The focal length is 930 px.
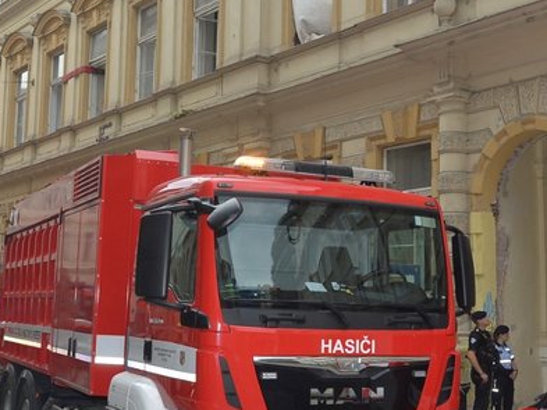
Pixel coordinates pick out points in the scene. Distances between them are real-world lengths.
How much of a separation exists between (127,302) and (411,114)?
7.50 m

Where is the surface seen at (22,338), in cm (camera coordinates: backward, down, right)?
(-1145, 163, -305)

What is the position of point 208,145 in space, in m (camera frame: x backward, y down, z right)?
(-19.31, -1.24, -1.35)

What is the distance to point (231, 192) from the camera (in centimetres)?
644

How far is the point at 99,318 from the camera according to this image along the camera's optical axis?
8.23m

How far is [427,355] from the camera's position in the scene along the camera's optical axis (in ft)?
21.7

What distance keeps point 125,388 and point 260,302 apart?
1650 millimetres

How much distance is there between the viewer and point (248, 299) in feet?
20.4

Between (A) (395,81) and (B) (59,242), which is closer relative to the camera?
(B) (59,242)

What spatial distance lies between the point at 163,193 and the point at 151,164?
4.10ft

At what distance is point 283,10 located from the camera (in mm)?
17719

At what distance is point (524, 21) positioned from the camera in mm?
12329

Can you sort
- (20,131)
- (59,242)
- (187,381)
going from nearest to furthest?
(187,381)
(59,242)
(20,131)

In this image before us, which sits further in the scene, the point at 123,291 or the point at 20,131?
the point at 20,131

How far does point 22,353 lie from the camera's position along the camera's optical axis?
446 inches

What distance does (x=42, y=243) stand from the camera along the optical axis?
10813mm

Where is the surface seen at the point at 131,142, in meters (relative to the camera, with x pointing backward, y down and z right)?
(-21.60, -1.45, -3.28)

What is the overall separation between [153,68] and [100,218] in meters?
13.9

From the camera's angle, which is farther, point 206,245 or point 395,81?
point 395,81

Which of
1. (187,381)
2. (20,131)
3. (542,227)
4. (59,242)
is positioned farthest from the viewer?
(20,131)

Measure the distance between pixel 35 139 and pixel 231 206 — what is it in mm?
21341

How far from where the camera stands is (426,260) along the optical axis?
6919mm

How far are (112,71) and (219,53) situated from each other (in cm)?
487
